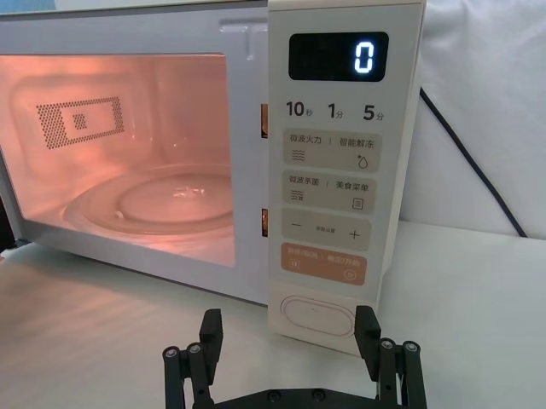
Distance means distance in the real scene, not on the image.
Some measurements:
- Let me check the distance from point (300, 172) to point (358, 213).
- Close to 4.4 centimetres.
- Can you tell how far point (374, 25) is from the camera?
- About 16.9 centimetres.
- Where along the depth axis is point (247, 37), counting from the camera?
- That's 19.5 centimetres.
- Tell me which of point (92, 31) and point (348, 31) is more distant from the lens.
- Point (92, 31) is farther.
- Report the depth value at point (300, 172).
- It's roughly 21.4 centimetres from the lens.
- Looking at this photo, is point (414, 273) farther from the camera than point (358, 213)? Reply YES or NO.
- YES.
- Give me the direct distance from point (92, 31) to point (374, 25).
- Just about 19.0 centimetres.
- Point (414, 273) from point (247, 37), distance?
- About 31.1 centimetres, straight-line.
